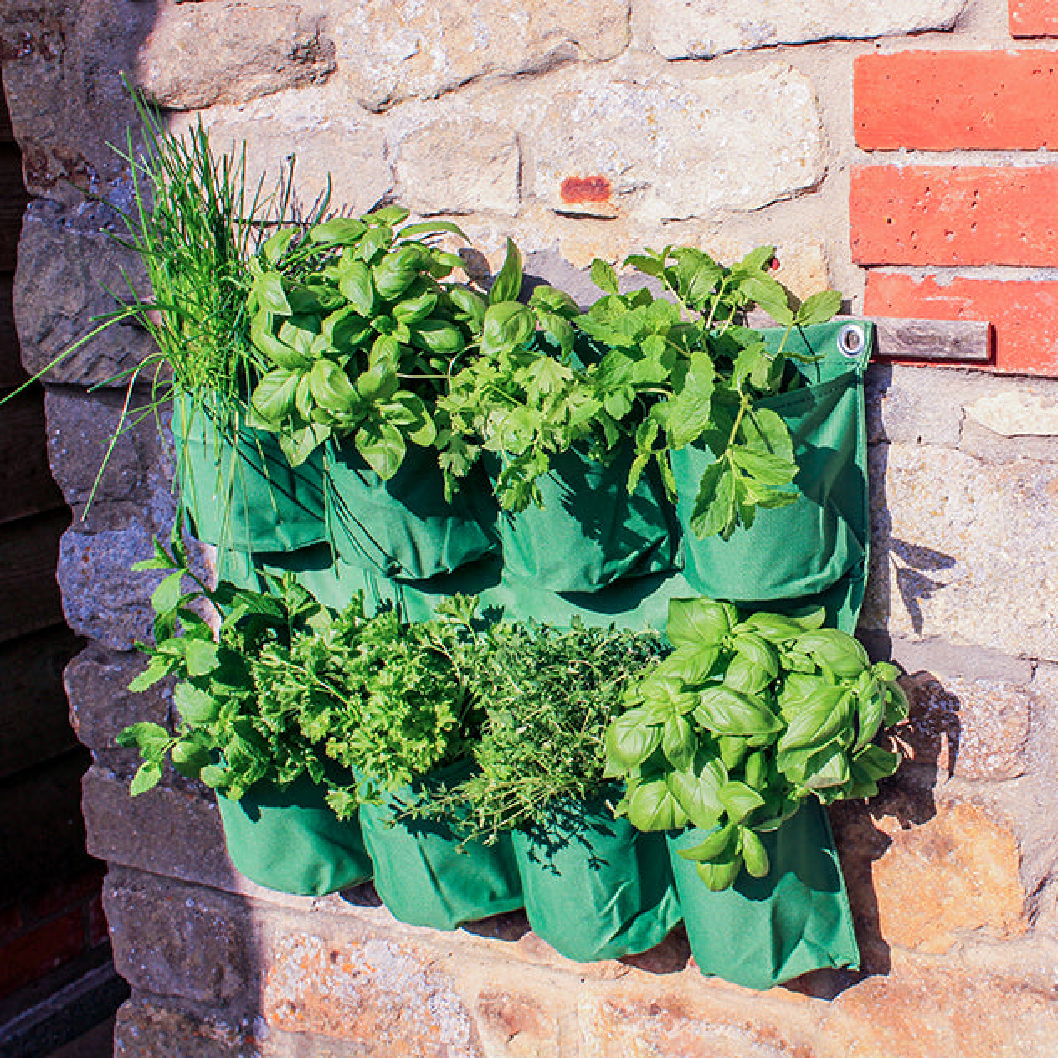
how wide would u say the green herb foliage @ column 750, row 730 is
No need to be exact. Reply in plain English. roughly 19 cm
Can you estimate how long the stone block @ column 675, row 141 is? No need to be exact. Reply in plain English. I'd say 19 cm.
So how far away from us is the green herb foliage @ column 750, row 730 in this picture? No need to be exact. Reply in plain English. The depth is 99 cm.
